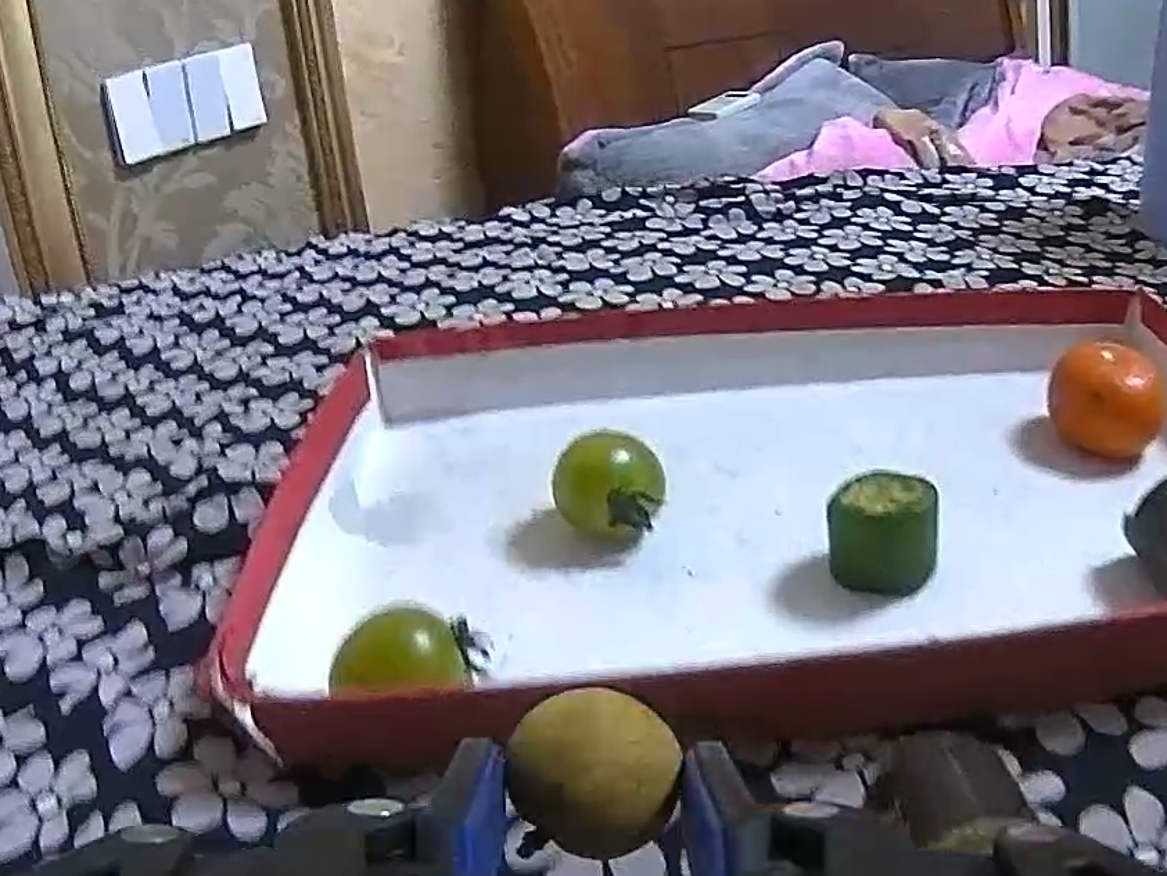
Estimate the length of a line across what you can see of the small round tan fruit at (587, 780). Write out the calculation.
Physical size ≈ 2.4 cm
Edge pixels: (547, 839), (641, 703)
Size in the image = √((641 - 547)² + (839 - 703)²) = 165 px
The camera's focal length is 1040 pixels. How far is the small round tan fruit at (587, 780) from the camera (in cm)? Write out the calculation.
Depth = focal length × physical size / size in the image = 1040 × 2.4 / 165 = 15.1 cm
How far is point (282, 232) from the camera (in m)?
1.06
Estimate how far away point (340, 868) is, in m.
0.09
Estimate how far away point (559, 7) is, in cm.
118.5
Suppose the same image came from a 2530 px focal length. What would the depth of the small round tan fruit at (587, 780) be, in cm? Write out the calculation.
Depth = focal length × physical size / size in the image = 2530 × 2.4 / 165 = 36.8 cm
